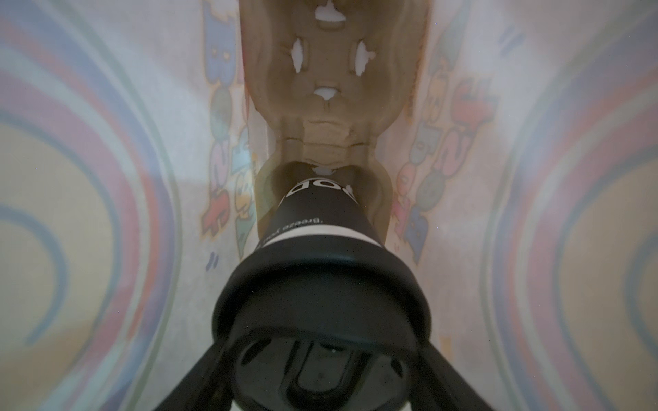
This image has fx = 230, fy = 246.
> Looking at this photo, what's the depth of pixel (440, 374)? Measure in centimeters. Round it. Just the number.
7
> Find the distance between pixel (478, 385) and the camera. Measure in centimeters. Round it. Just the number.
17
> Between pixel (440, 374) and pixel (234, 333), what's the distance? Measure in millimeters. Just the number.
62
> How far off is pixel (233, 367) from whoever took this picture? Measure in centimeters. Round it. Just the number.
7
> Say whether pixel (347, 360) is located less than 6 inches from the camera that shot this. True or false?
True.
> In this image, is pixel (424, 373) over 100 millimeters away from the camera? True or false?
False.
